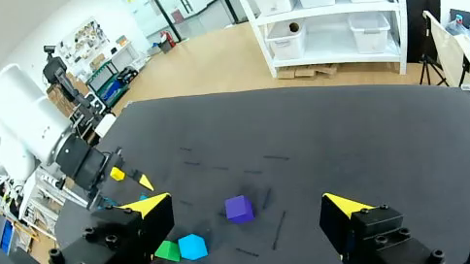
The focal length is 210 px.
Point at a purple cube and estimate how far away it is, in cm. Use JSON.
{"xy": [240, 212], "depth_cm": 26.1}
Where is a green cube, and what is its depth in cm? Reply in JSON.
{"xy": [168, 250], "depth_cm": 25.1}
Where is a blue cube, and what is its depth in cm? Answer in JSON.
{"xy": [192, 246], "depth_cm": 24.7}
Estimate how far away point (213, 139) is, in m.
0.429
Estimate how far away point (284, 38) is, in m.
1.475
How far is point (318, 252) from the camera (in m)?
0.211
